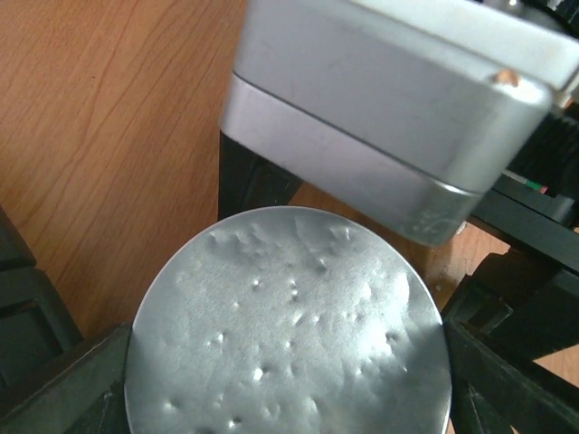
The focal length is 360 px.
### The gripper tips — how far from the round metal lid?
Approximately 0.7 cm.

